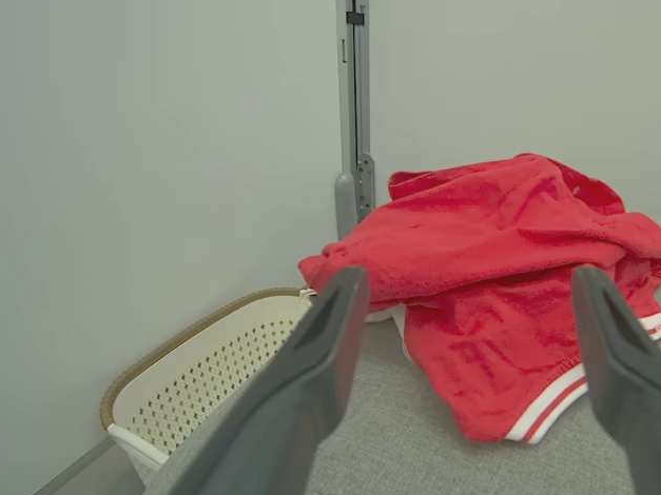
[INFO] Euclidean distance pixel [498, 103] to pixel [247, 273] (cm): 47.5
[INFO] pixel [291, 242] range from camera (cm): 83.6
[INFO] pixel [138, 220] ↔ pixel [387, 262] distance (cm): 39.7
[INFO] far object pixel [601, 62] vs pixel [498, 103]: pixel [498, 103]
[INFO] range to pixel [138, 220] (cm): 60.2
